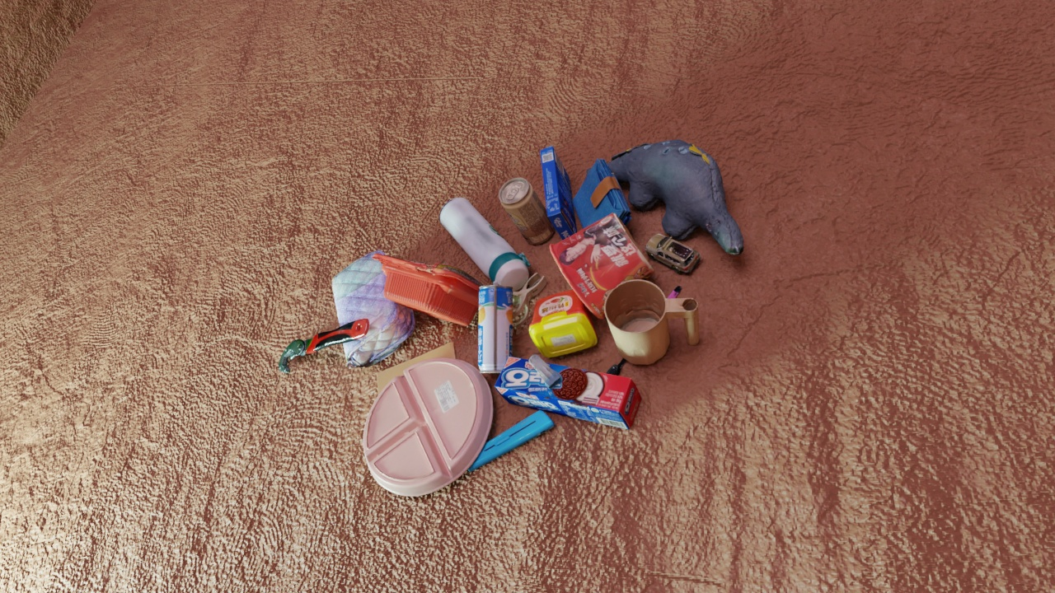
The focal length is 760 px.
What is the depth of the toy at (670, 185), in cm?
118.7
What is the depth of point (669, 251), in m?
1.139
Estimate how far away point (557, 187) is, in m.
1.268
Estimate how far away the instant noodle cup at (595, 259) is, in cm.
112.4
